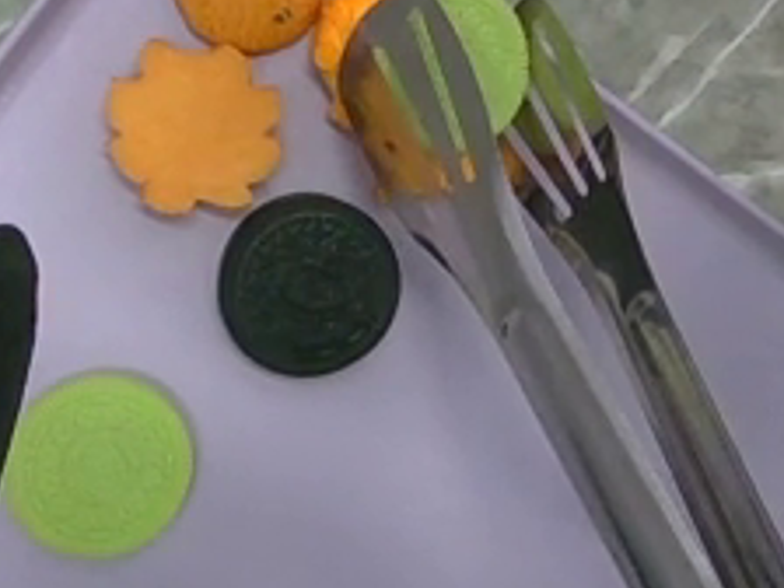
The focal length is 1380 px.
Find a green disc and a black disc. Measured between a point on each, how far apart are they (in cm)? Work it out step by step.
Green disc: at (96, 467), depth ≈ 33.0 cm
Black disc: at (309, 281), depth ≈ 34.2 cm
Gap in the image plane ≈ 6.6 cm
Depth gap = 34.2 − 33.0 = 1.2 cm
Straight-line distance = √(gap in the image plane² + depth gap²) = √(6.6² + 1.2²) = 6.7 cm
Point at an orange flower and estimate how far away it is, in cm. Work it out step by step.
Location: (190, 131)
Opposite edges: (110, 127), (281, 127)
Span in pixels = 281 − 110 = 171 px
Physical span ≈ 4.1 cm
Distance from the camera = focal length × physical span / span in pixels = 1380 × 4.1 / 171 = 33.1 cm
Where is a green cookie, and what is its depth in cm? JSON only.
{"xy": [477, 47], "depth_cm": 33.2}
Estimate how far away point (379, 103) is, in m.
0.32
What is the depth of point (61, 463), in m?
0.33
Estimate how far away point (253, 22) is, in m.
0.34
